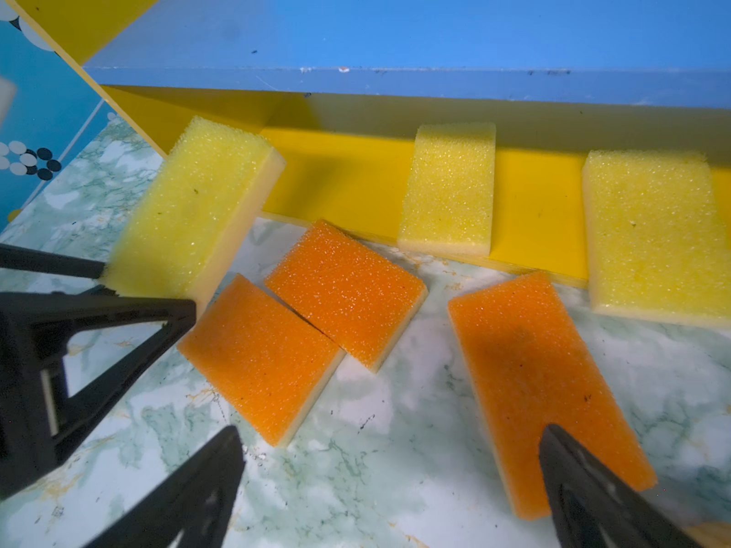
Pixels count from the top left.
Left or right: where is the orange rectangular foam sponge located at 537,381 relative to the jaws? right
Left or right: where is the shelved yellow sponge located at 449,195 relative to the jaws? right
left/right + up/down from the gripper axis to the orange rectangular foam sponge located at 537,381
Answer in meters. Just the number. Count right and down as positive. [0.091, 0.047]
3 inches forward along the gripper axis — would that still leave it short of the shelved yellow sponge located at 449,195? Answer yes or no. Yes
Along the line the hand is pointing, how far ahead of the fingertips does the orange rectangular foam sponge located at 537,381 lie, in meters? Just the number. 0.071
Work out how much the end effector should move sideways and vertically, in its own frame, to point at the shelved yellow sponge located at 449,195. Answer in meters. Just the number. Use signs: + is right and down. [0.053, -0.028]
